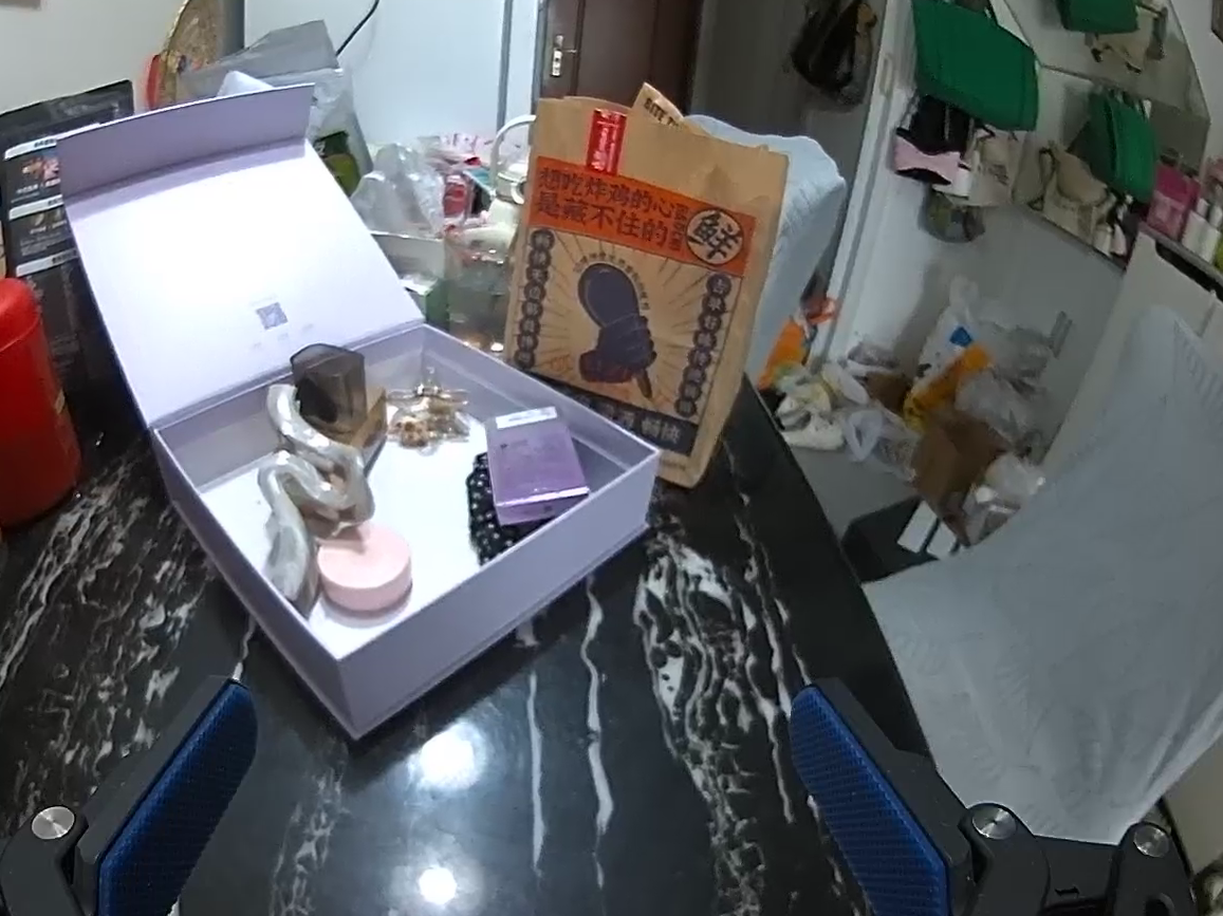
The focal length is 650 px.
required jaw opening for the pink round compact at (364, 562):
4.8 cm
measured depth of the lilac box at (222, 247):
41.7 cm
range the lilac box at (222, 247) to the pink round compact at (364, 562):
27.0 cm
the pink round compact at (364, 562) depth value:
33.0 cm
